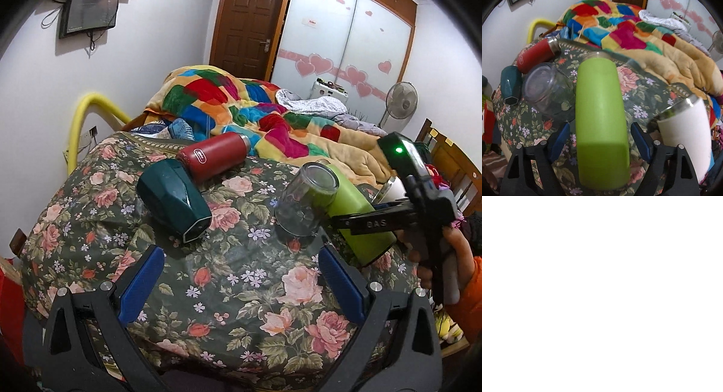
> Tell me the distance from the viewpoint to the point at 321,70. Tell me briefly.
I'd say 1.543 meters.
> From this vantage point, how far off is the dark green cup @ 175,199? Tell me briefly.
Estimated at 0.187 meters.
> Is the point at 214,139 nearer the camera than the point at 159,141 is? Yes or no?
yes
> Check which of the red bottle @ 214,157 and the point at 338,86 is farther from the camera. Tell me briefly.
It would be the point at 338,86.
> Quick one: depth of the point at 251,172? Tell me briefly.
The depth is 0.322 meters.
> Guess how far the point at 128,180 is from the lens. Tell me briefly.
0.324 meters, roughly.
